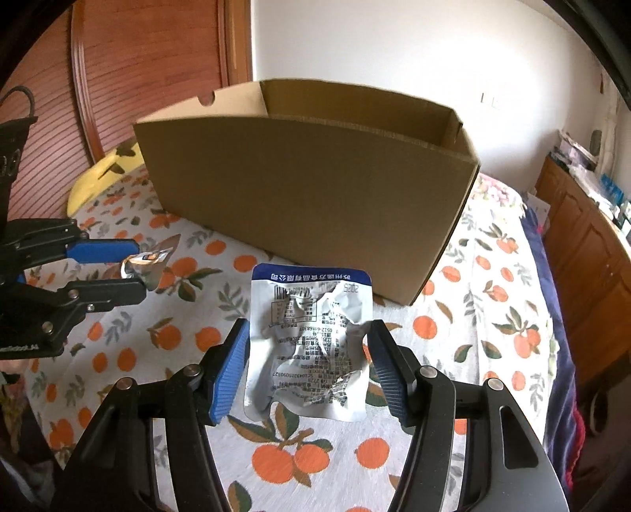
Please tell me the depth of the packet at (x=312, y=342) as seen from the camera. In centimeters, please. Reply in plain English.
By my estimate, the packet at (x=312, y=342) is 10cm from the camera.
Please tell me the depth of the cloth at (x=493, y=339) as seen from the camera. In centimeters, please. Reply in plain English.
By my estimate, the cloth at (x=493, y=339) is 15cm from the camera.
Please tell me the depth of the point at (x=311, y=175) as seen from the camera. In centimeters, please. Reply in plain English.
By my estimate, the point at (x=311, y=175) is 13cm from the camera.
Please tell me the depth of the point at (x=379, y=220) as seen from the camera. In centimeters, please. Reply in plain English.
By my estimate, the point at (x=379, y=220) is 13cm from the camera.
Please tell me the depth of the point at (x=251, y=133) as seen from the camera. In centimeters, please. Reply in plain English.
By my estimate, the point at (x=251, y=133) is 13cm from the camera.
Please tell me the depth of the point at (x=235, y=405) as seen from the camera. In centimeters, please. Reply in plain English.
By my estimate, the point at (x=235, y=405) is 13cm from the camera.
